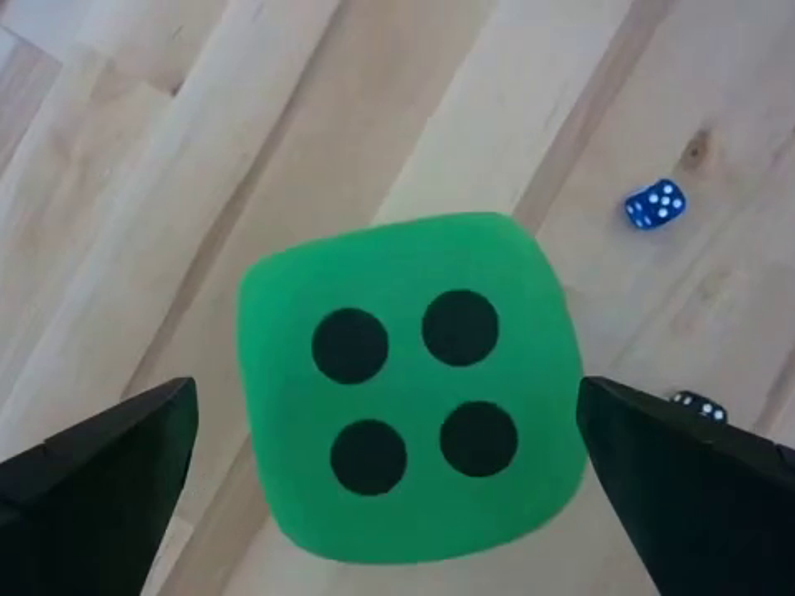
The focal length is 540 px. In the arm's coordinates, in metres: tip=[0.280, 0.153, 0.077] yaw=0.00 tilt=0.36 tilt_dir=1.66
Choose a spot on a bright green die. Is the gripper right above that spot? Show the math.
Bright green die: pixel (406, 381)
Spot straight below the gripper: (389, 387)
Offset right in the image: about 0.003 m
Offset up in the image: about 0.002 m
Image right, in the arm's axes = (cos(yaw), sin(yaw)) = (cos(0.00), sin(0.00)) = (1.000, 0.000)
Image up, in the arm's axes = (-sin(yaw), cos(yaw)) = (0.000, 1.000)
Move = offset right * image right + offset up * image up = 0.003 * (1.000, 0.000) + 0.002 * (0.000, 1.000) = (0.003, 0.002) m
New position = tip + move = (0.280, 0.153) + (0.003, 0.002) = (0.283, 0.155) m
Length of the move = sqrt(0.003^2 + 0.002^2) = 0.004 m
Lined up (within 0.02 m)? 0.004 < 0.02, so yes
